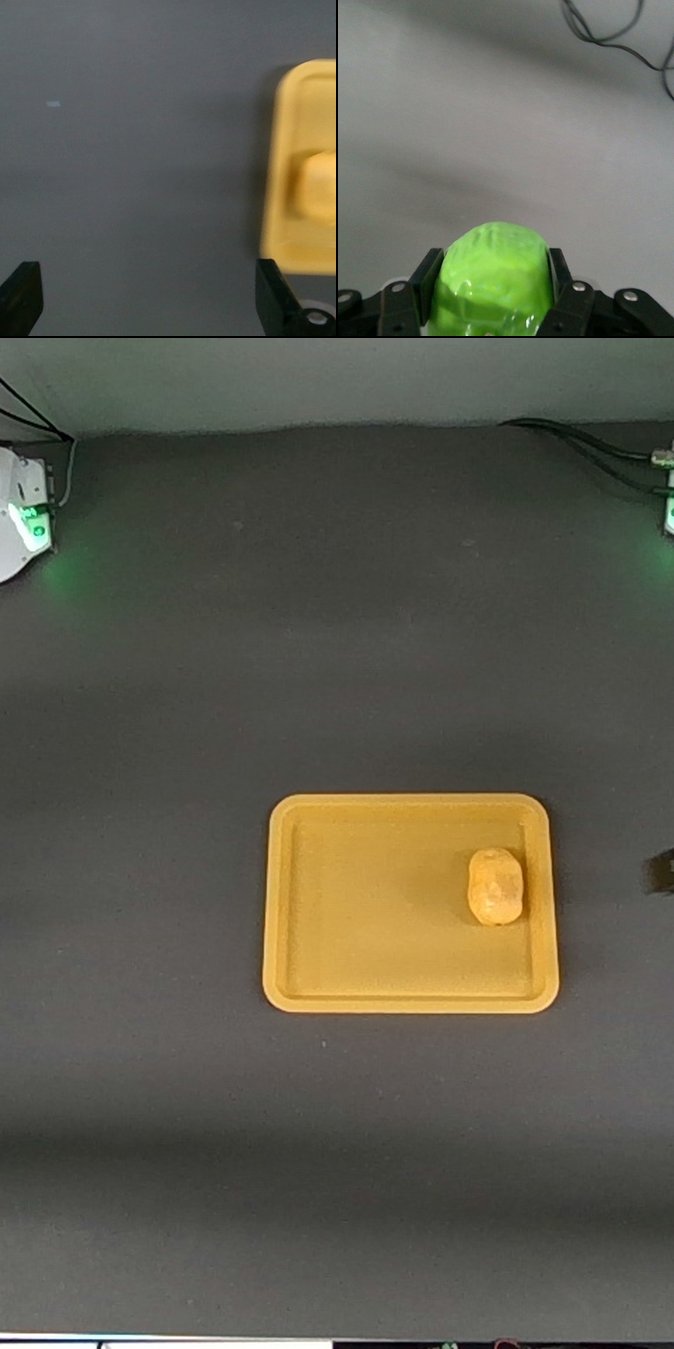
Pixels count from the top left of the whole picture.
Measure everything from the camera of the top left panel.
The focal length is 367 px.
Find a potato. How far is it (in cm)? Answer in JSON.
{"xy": [328, 187], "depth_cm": 40.1}
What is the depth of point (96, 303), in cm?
52.1
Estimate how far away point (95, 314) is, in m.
0.527
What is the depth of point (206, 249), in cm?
48.7
